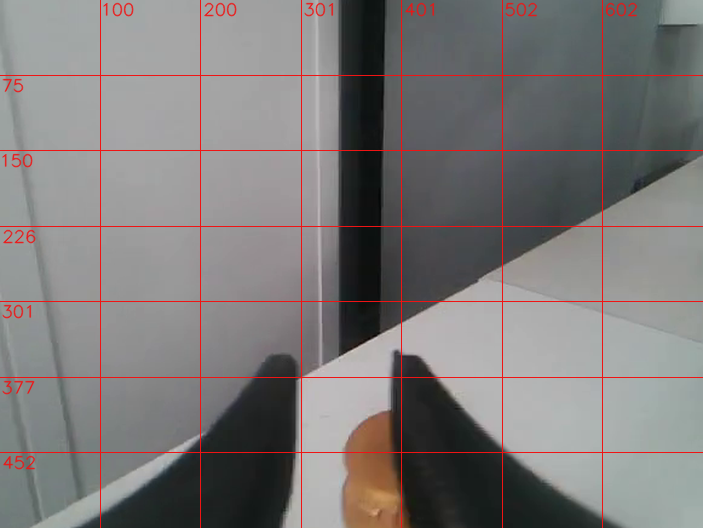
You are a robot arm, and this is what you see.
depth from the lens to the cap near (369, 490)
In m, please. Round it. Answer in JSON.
{"answer_m": 0.20}
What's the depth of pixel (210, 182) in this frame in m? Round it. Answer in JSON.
{"answer_m": 0.91}
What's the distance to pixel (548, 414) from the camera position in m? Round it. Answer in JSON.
{"answer_m": 0.61}
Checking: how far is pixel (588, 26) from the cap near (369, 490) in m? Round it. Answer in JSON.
{"answer_m": 1.62}
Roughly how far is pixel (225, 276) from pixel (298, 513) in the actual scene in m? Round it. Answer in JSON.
{"answer_m": 0.53}
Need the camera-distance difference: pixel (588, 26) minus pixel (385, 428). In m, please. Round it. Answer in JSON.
{"answer_m": 1.32}
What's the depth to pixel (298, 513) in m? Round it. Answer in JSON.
{"answer_m": 0.50}
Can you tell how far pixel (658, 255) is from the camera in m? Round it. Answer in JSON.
{"answer_m": 1.00}
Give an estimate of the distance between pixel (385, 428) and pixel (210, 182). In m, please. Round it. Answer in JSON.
{"answer_m": 0.75}
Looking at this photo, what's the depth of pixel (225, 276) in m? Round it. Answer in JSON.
{"answer_m": 0.98}
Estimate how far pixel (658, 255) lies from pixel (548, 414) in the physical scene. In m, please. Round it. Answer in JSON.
{"answer_m": 0.52}
